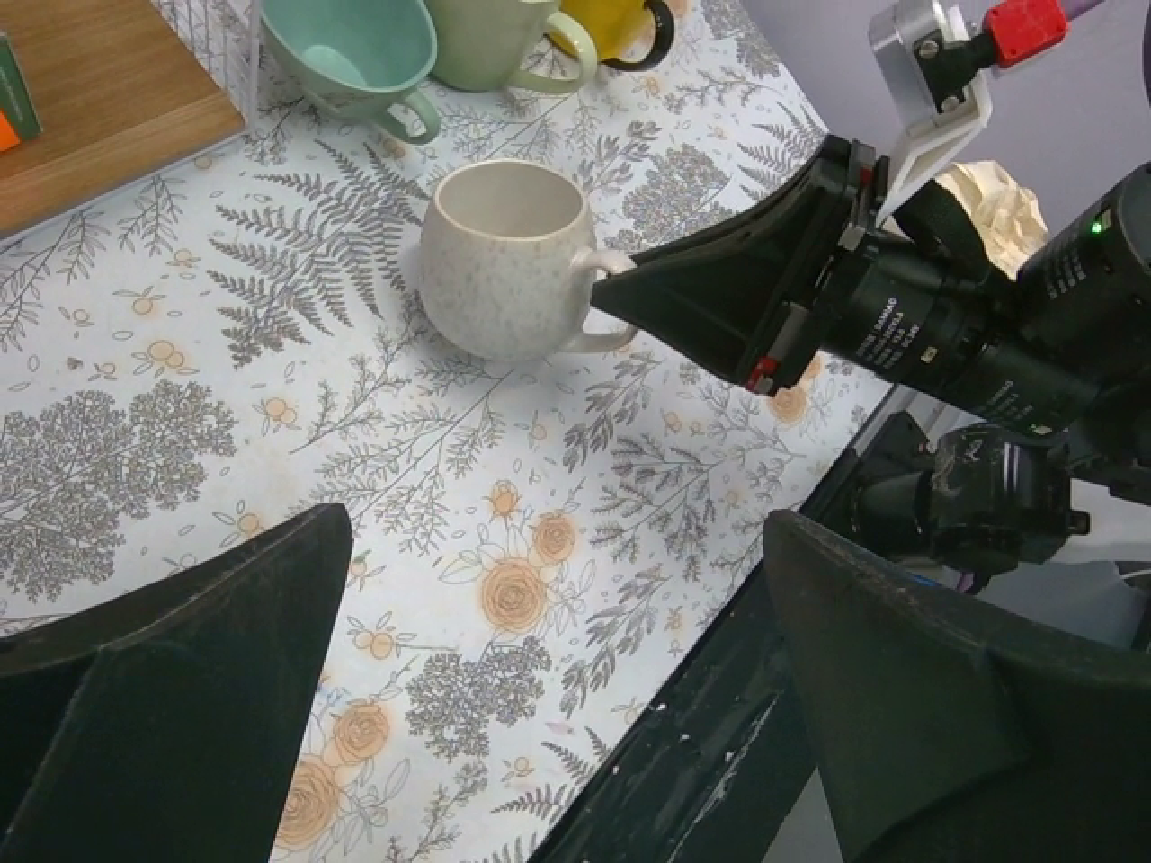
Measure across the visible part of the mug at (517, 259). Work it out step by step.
Physical span: about 10.1 cm
Edge pixels: (420, 265), (623, 254)
Span in the image = sqrt((623 - 420)^2 + (265 - 254)^2) = 203 px
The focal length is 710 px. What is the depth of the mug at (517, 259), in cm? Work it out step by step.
Depth = focal length * physical span / span in the image = 710 * 10.1 / 203 = 35.3 cm
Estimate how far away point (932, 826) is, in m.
0.08
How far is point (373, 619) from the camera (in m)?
0.36
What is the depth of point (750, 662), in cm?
46.5
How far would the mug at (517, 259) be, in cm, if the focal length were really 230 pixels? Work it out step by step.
Depth = focal length * physical span / span in the image = 230 * 10.1 / 203 = 11.4 cm
